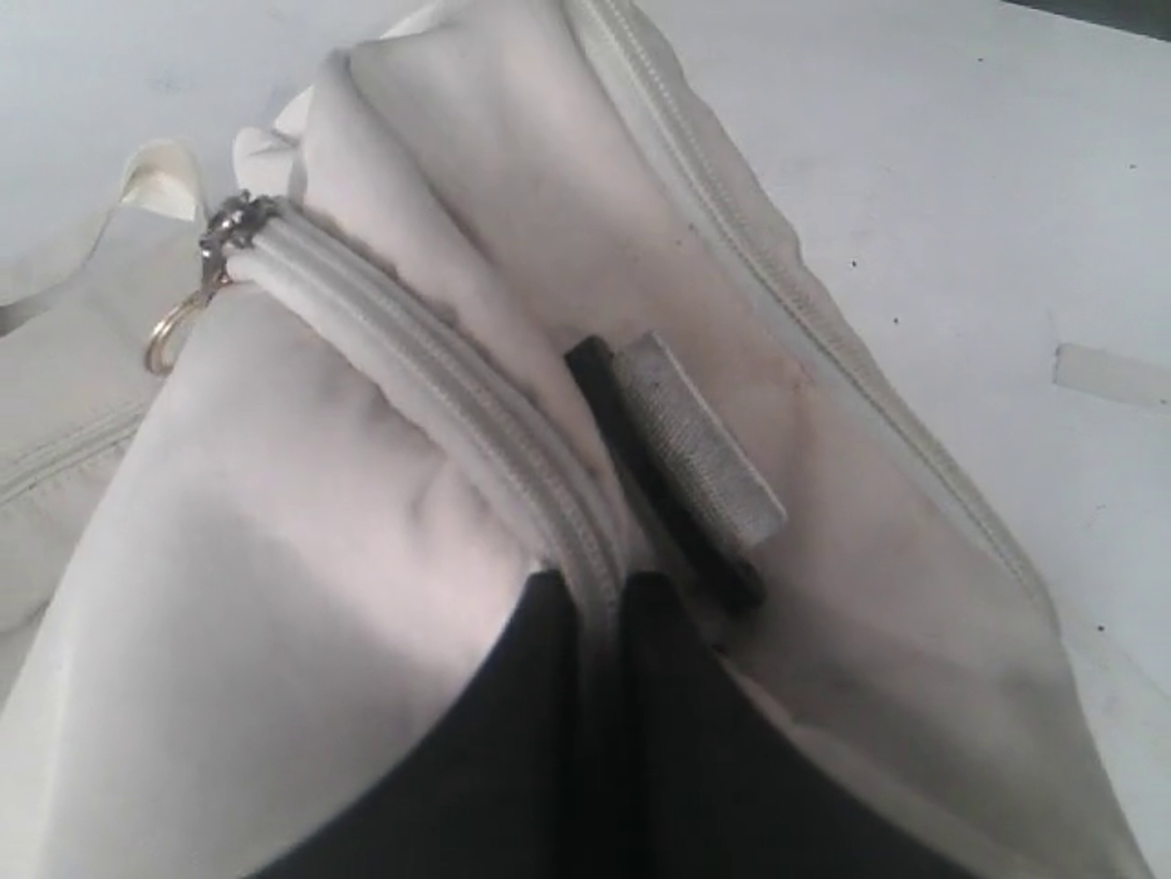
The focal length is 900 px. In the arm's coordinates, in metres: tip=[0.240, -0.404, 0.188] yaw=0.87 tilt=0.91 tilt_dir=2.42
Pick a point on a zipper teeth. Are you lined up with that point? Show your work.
Zipper teeth: pixel (522, 456)
Spot straight below the gripper: (566, 816)
Offset right in the image ~ -0.011 m
Offset up in the image ~ 0.022 m
Image right, in the arm's axes = (cos(yaw), sin(yaw)) = (cos(0.87), sin(0.87)) = (0.645, 0.764)
Image up, in the arm's axes = (-sin(yaw), cos(yaw)) = (-0.764, 0.645)
Move = offset right * image right + offset up * image up = -0.011 * (0.645, 0.764) + 0.022 * (-0.764, 0.645) = (-0.024, 0.006) m
Target = tip + move = (0.240, -0.404) + (-0.024, 0.006) = (0.216, -0.398) m
Length of the move = sqrt((-0.024)**2 + 0.006**2) = 0.025 m
Lined up (within 0.02 m)? 0.025 >= 0.02, so no
